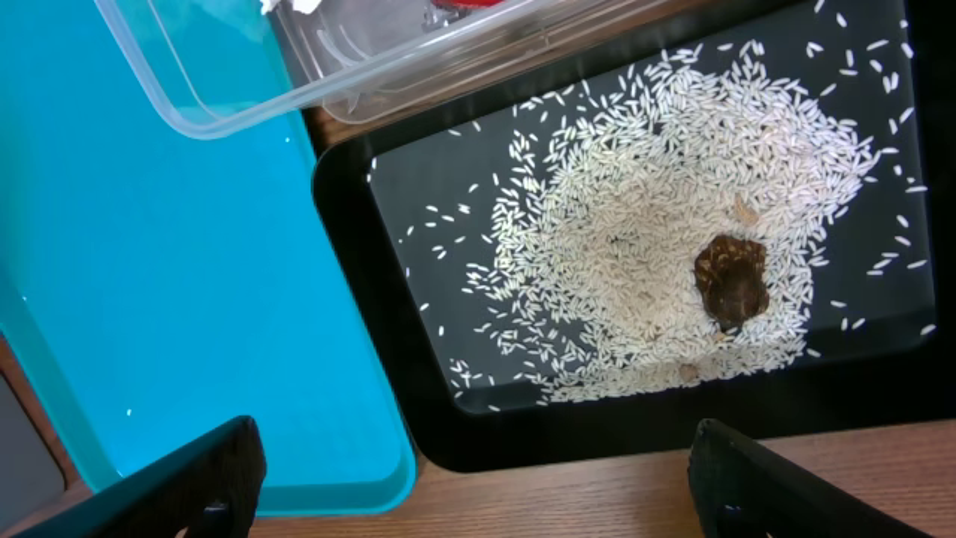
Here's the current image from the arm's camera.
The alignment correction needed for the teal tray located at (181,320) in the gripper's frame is 8 inches to the left and 4 inches down.
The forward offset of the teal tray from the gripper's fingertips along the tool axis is 8 inches.
